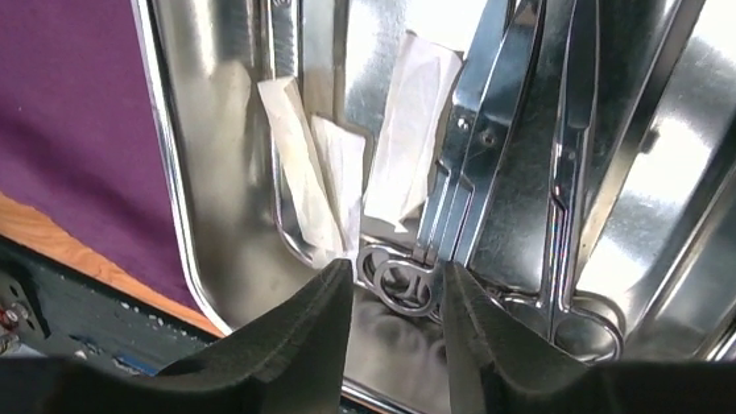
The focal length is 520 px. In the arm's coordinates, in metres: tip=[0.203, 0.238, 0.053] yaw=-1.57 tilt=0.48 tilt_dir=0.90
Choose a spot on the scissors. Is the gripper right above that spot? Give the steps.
Scissors: at (488, 99)
Going straight down, the gripper lands at: (436, 216)
Offset right in the picture ≈ 0.014 m
Offset up in the picture ≈ 0.044 m
Picture right, in the arm's axes = (cos(yaw), sin(yaw)) = (cos(-1.57), sin(-1.57)) = (0.001, -1.000)
Picture up, in the arm's axes = (-sin(yaw), cos(yaw)) = (1.000, 0.001)
Move = offset right × picture right + offset up × picture up = 0.014 × (0.001, -1.000) + 0.044 × (1.000, 0.001) = (0.044, -0.014) m
New position = tip + move = (0.203, 0.238) + (0.044, -0.014) = (0.247, 0.224) m
Distance to move = √(0.044² + (-0.014)²) = 0.046 m
Lined up (within 0.02 m)? 0.046 ≥ 0.02, so no
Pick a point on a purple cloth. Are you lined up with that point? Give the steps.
Purple cloth: at (81, 158)
Going straight down, the gripper lands at: (436, 216)
Offset right in the picture ≈ -0.179 m
Offset up in the picture ≈ -0.013 m, after correcting for the viewing angle (in raw pixels, the point is above the landing spot)
Picture right, in the arm's axes = (cos(yaw), sin(yaw)) = (cos(-1.57), sin(-1.57)) = (0.001, -1.000)
Picture up, in the arm's axes = (-sin(yaw), cos(yaw)) = (1.000, 0.001)
Move = offset right × picture right + offset up × picture up = -0.179 × (0.001, -1.000) + (-0.013) × (1.000, 0.001) = (-0.013, 0.179) m
New position = tip + move = (0.203, 0.238) + (-0.013, 0.179) = (0.190, 0.417) m
Distance to move = √((-0.013)² + 0.179²) = 0.179 m
Lined up (within 0.02 m)? 0.179 ≥ 0.02, so no
